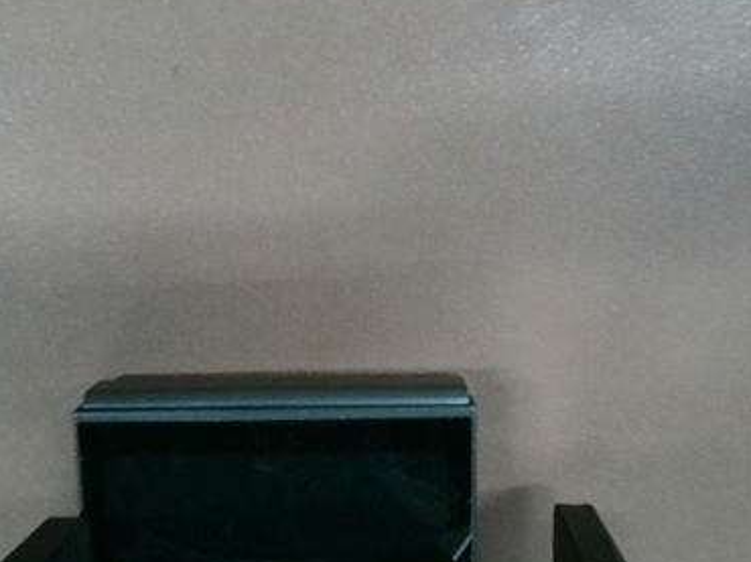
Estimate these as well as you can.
**What's the horizontal offset of the black phone seen at <279, 548> from the tool tip in this view?**
0.6 centimeters to the left.

